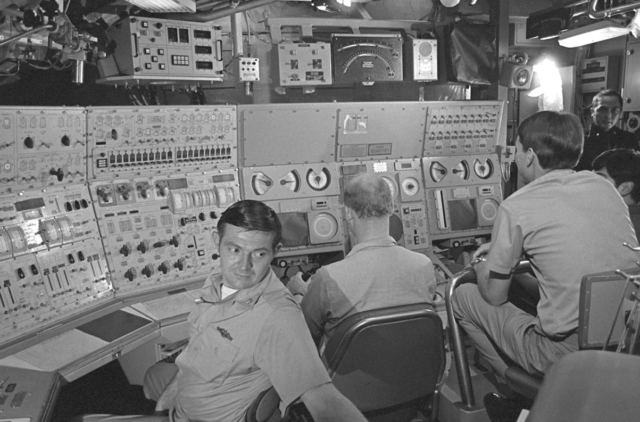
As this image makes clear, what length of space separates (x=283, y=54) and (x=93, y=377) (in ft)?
9.32

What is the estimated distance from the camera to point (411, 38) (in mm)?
5289

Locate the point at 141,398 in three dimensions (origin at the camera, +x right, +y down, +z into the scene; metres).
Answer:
(-1.13, 1.19, 3.64)

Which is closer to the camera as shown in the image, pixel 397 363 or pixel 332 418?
pixel 332 418

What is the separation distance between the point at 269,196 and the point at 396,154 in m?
1.24

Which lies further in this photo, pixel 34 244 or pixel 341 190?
pixel 341 190

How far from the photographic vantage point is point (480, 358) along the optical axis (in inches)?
128

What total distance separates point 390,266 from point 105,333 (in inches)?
61.7

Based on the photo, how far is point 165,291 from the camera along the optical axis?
12.2 ft

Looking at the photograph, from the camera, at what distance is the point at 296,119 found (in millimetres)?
4542

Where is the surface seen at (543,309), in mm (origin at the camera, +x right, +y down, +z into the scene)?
(938, 413, 2411)

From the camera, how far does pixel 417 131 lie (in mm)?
5077

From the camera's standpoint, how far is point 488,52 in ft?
18.0

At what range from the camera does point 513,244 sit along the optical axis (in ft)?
7.98

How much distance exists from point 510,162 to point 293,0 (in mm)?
2685

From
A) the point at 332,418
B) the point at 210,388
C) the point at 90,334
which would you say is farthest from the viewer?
the point at 90,334

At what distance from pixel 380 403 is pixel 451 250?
314cm

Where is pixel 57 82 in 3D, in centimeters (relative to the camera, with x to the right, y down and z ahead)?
(-205, -100, 452)

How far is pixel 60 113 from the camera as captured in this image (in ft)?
10.9

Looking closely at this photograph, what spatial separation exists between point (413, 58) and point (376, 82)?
1.56 ft

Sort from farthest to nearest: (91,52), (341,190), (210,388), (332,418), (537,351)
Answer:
1. (341,190)
2. (91,52)
3. (537,351)
4. (210,388)
5. (332,418)

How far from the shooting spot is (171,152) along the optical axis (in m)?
3.98

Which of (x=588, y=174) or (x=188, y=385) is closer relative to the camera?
(x=188, y=385)
